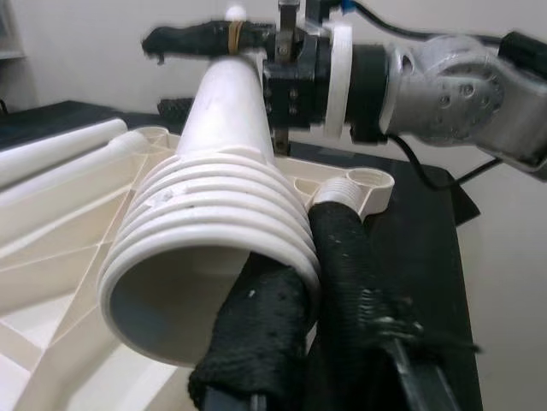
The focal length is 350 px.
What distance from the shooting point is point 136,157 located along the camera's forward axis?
1.381ft

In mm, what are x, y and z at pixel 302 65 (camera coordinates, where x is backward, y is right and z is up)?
(-204, 17, 84)

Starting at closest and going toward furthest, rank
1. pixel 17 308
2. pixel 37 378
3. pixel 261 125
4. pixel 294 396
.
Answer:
pixel 294 396 < pixel 261 125 < pixel 37 378 < pixel 17 308

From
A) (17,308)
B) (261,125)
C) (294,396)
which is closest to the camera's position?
(294,396)

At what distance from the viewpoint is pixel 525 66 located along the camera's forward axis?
19.5 cm

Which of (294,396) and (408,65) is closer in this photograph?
(294,396)

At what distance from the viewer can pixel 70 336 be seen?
0.668 ft

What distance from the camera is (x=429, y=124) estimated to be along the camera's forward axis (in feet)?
0.685

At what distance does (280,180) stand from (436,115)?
160 mm

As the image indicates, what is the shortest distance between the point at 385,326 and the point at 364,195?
0.327m

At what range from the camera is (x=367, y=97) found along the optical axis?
0.205m

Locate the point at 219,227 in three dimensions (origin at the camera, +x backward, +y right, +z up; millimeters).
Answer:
(-62, -10, -3)

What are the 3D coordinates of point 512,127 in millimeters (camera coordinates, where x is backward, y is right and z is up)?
(-203, 140, 48)

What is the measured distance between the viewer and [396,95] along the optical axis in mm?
200

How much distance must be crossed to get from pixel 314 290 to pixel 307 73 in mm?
165

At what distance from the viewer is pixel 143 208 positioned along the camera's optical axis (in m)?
0.070

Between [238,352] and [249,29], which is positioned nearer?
[238,352]

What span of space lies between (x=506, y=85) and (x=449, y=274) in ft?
0.584

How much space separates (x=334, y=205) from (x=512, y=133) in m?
0.177

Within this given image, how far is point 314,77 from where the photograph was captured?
0.202 m

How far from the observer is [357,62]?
0.200 meters

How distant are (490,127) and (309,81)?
0.112 meters

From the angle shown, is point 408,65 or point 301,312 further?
point 408,65
